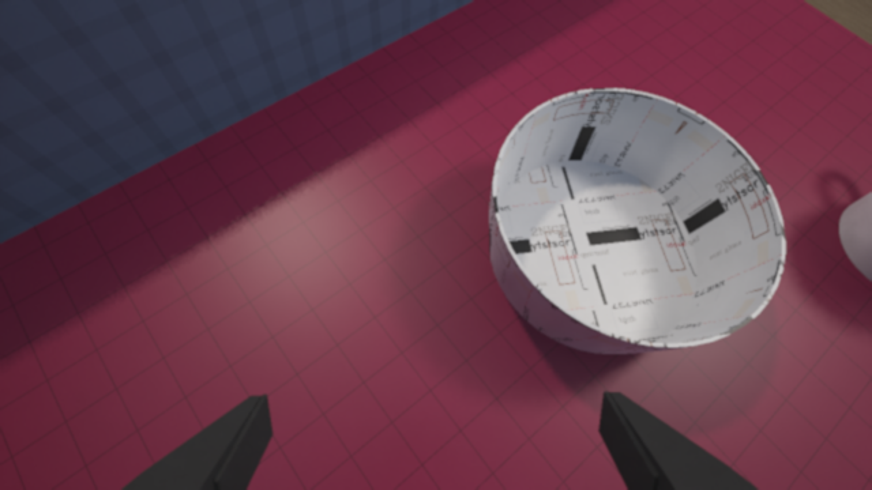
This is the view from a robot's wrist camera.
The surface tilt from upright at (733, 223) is 7 degrees.
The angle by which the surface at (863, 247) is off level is 86 degrees.
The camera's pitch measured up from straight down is 24 degrees.
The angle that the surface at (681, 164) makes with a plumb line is 8 degrees.
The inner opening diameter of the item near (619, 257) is 176mm.
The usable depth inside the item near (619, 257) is 71mm.
